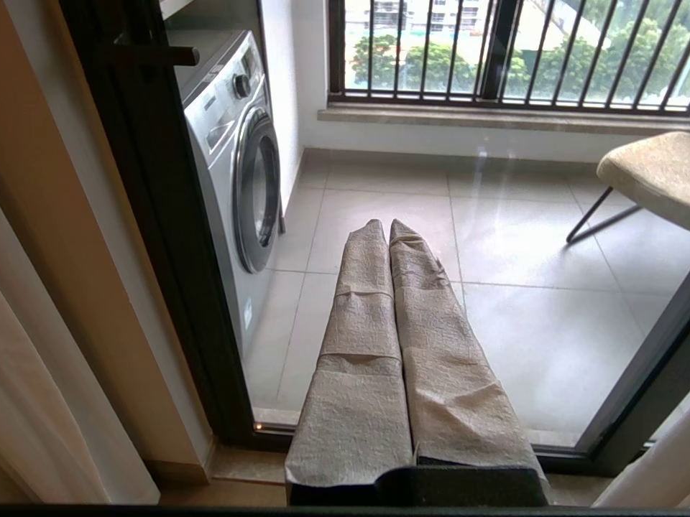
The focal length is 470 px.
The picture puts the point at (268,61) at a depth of 1.49 m.
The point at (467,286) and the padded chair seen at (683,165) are 0.85 m apart.
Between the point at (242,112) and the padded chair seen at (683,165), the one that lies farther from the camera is the padded chair seen at (683,165).
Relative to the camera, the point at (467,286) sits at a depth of 1.68 m.
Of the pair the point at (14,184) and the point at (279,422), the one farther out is the point at (279,422).
